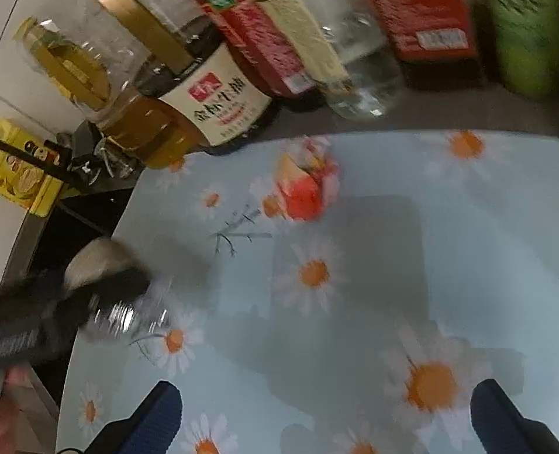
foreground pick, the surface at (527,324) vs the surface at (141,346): the surface at (527,324)
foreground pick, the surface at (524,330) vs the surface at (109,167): the surface at (524,330)
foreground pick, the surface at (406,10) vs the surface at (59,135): the surface at (406,10)
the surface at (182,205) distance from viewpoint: 0.356 m
